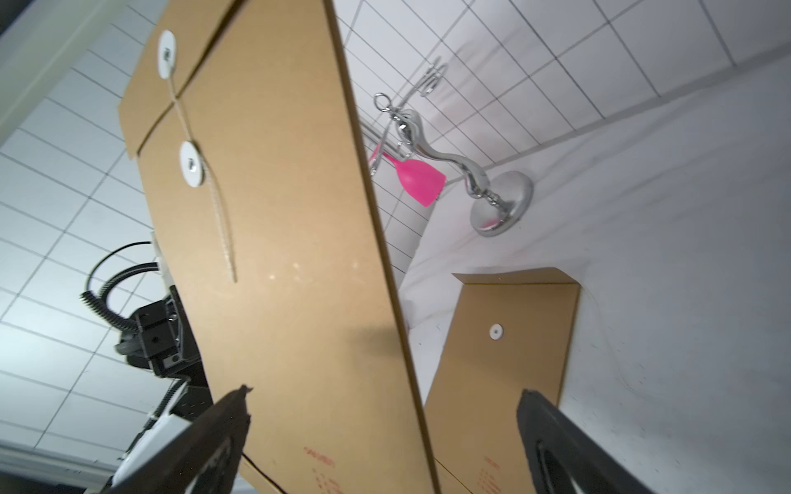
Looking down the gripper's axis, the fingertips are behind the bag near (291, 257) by 4.7 cm.
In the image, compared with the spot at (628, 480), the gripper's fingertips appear higher.
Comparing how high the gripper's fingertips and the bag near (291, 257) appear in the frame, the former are lower.
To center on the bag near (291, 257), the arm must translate left.
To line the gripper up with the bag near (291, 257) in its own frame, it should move 4.3 cm left and 2.8 cm up.
